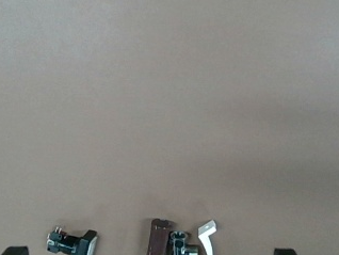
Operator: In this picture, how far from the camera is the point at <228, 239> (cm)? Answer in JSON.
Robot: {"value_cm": 59.2}
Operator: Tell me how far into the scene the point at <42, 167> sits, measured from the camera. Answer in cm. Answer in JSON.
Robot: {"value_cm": 57.4}
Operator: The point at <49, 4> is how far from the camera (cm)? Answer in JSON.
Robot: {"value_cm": 53.6}
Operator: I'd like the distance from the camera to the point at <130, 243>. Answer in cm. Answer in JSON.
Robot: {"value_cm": 59.3}
